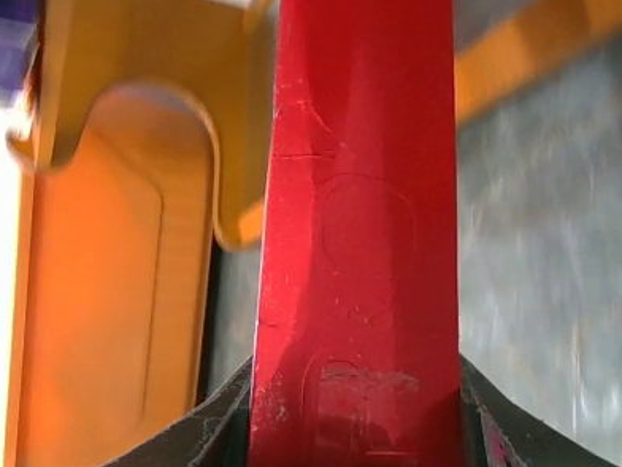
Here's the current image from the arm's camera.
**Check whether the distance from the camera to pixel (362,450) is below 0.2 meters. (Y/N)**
Y.

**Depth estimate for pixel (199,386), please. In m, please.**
Approx. 0.614 meters.

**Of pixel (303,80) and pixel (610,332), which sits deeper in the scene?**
Pixel (610,332).

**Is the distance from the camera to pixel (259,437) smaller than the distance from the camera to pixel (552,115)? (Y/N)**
Y.

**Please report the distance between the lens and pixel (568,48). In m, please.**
Approx. 0.180 meters.

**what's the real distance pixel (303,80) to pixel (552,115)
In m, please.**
Approx. 0.119 meters.

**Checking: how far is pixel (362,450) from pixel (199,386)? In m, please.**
Approx. 0.536 meters.

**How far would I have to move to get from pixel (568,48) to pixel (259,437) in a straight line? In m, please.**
Approx. 0.148 meters.

